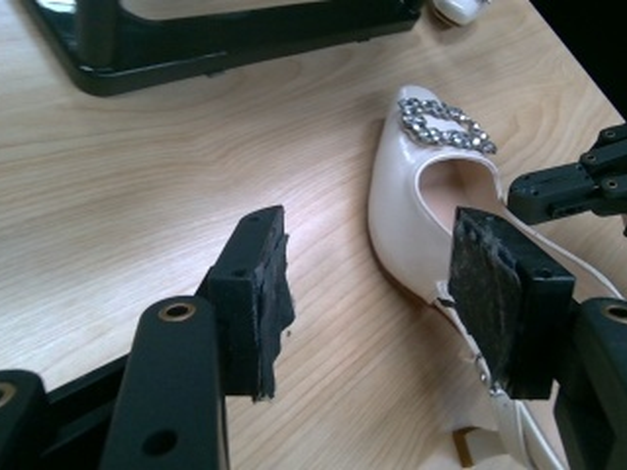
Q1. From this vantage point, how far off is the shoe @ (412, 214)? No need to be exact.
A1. 21 centimetres

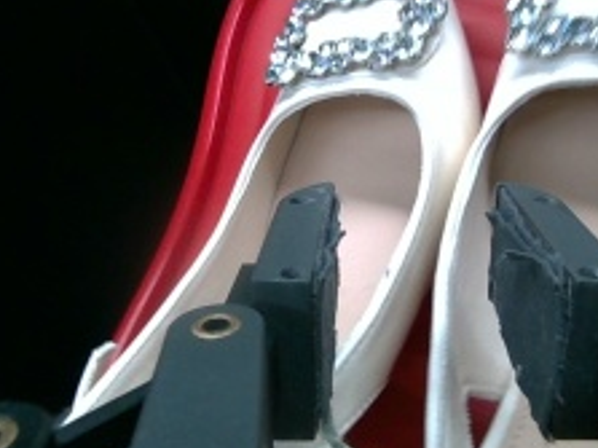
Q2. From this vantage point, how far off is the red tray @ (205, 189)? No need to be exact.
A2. 24 centimetres

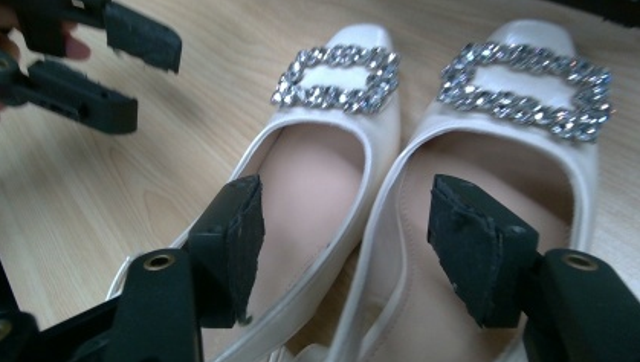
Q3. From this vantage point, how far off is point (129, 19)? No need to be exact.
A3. 17 centimetres

